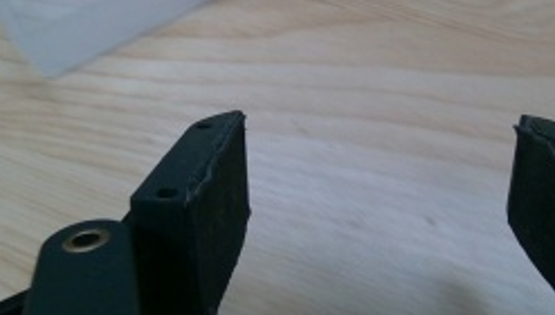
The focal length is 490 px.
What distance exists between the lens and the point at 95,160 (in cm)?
15.5

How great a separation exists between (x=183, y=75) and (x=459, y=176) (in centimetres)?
9.5

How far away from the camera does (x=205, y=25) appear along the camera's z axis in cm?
17.9

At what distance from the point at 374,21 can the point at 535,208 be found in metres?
0.103

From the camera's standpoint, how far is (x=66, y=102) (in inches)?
6.63

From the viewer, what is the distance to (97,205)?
146 millimetres

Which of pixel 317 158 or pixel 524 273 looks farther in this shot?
pixel 317 158

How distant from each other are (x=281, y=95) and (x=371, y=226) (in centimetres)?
5.3

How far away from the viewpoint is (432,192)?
0.133 m

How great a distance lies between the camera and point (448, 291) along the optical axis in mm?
119

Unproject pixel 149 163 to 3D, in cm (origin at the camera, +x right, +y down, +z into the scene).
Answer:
(-3.7, 0.1, 15.1)

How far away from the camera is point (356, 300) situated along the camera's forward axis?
12.2cm

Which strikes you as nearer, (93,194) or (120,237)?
(120,237)

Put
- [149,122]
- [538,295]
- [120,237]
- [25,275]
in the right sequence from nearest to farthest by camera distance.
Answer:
[120,237] → [538,295] → [25,275] → [149,122]

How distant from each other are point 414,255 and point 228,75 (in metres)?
0.084

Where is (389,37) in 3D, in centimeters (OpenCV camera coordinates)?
(3.9, -4.2, 16.5)

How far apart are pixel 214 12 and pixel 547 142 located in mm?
134

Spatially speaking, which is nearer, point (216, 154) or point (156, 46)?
point (216, 154)

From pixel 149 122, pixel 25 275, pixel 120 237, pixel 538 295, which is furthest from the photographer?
pixel 149 122

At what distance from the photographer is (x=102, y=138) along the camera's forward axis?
15.9 centimetres

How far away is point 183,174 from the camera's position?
0.258ft

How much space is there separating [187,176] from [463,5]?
13.5 cm

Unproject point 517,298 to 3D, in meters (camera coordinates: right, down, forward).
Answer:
(0.059, 0.035, 0.115)
